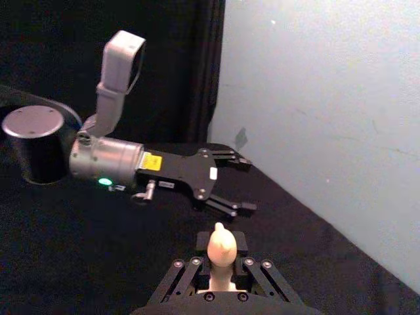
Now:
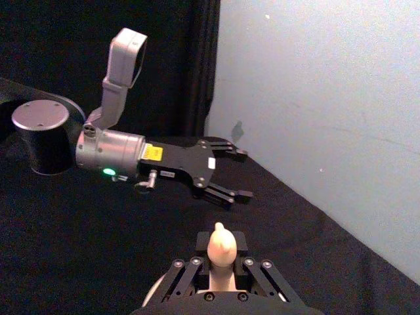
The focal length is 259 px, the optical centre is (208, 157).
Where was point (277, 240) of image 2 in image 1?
[281, 254]
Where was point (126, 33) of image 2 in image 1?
[122, 35]
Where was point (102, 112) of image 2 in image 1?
[96, 119]
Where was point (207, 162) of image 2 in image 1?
[209, 172]
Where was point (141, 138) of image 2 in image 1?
[139, 146]
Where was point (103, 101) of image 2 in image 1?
[98, 107]
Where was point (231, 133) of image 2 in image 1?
[235, 140]
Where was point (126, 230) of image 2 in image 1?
[123, 242]
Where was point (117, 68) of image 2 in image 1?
[113, 73]
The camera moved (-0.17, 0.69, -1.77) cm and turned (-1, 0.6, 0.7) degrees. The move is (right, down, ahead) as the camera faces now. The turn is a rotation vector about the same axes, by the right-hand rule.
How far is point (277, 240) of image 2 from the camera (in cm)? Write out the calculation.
Match in image 1: (281, 254)
Lens distortion: small
Corrected for the turn = (281, 254) rotated by (1, -0.6, -0.7) degrees = (279, 248)
Shift in y = 248 - 240 = 8 px, too small to triangulate
Depth by eye ~ 41.8 cm
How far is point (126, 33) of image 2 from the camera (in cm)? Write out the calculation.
Match in image 1: (122, 35)
Lens distortion: small
Corrected for the turn = (122, 35) rotated by (1, -0.6, -0.7) degrees = (117, 30)
Shift in x = 117 - 126 = -9 px, too small to triangulate
Depth by eye ~ 23.2 cm
